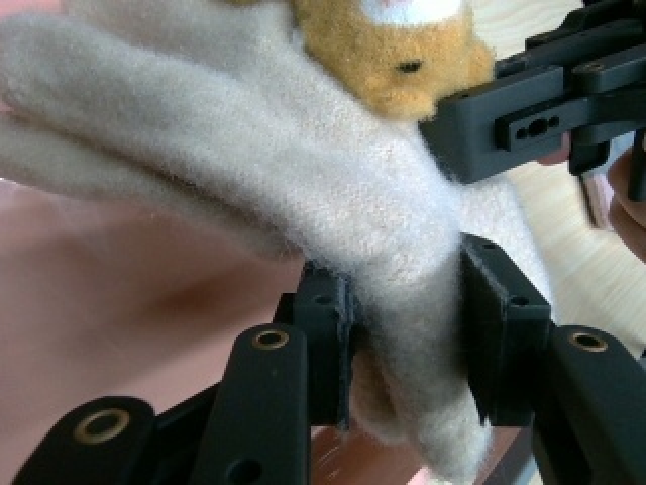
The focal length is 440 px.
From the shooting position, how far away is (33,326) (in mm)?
157

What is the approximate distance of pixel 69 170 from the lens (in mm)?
89

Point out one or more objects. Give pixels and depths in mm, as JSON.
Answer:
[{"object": "cream knitted glove", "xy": [269, 160], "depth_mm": 85}]

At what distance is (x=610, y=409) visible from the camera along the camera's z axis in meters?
0.049

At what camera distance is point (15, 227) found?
161mm

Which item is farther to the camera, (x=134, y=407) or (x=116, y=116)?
(x=116, y=116)

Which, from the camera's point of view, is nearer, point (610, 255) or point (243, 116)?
point (243, 116)

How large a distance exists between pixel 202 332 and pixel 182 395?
0.99 inches

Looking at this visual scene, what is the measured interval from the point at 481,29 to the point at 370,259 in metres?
0.378

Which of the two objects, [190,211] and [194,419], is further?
[190,211]

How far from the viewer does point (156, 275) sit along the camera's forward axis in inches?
7.17

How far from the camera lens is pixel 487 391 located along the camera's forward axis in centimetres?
7.7

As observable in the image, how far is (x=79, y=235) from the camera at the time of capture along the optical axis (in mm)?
171

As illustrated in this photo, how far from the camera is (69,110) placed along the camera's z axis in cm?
8.1

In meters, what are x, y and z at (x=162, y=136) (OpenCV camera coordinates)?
(-0.028, -0.018, 0.079)

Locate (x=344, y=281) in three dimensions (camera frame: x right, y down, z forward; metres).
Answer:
(0.004, 0.008, 0.085)

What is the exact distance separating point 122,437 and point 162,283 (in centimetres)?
13.5

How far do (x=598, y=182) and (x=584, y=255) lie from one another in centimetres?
7.4
